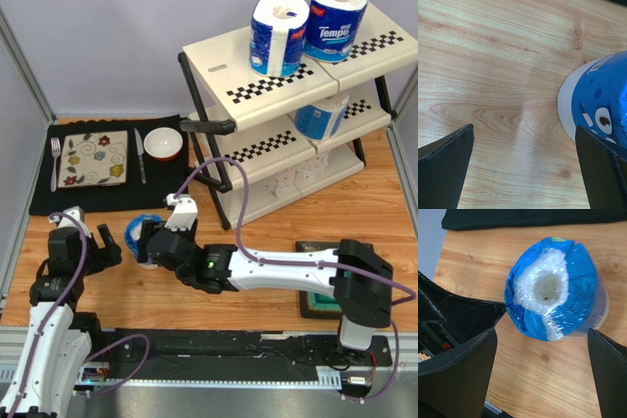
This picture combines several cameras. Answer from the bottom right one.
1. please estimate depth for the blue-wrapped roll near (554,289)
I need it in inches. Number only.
7.3
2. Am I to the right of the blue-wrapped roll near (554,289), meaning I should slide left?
no
